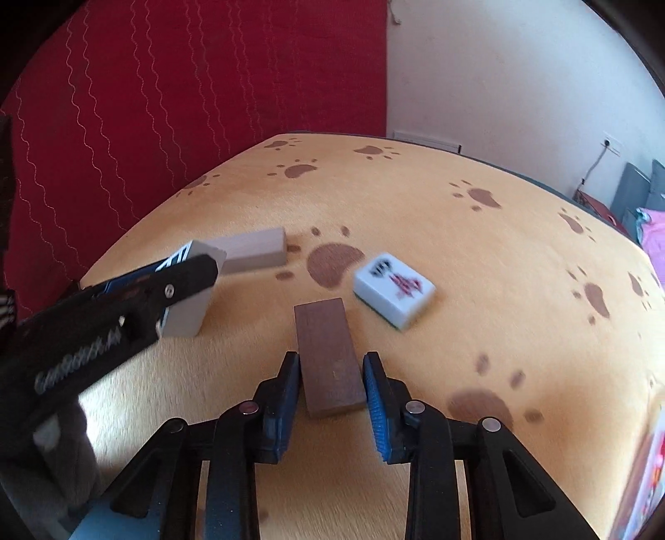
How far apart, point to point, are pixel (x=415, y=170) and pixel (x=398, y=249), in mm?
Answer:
Approximately 154 millimetres
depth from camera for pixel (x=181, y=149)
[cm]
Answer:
Approximately 27.8 centimetres
